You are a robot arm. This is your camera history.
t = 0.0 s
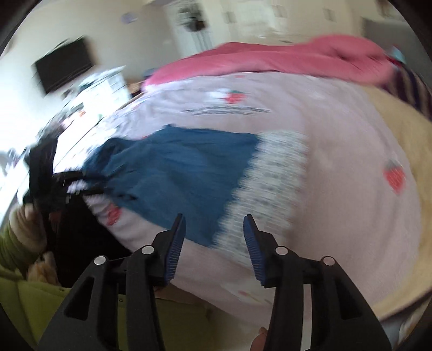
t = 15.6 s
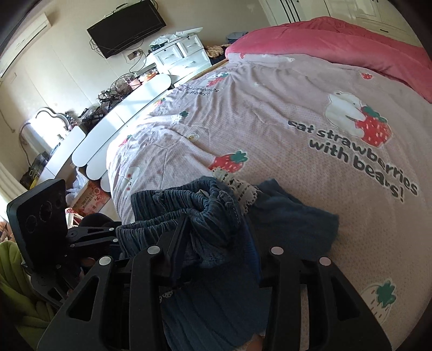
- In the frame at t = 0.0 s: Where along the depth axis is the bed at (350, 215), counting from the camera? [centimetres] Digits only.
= 14.0
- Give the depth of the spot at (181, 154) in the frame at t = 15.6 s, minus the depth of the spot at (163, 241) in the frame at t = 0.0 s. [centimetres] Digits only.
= 28.6
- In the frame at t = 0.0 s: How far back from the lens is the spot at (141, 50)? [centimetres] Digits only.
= 196.5
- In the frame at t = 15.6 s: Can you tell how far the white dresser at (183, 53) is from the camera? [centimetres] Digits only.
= 132.1
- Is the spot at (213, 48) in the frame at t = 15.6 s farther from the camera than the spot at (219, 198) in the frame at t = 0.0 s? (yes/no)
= yes
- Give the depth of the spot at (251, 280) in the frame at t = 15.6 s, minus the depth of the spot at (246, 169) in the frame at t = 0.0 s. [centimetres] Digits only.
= -7.6
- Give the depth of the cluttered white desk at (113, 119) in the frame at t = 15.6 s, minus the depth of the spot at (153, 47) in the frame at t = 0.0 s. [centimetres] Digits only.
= -96.5
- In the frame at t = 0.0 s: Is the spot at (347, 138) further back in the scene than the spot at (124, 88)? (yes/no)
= no
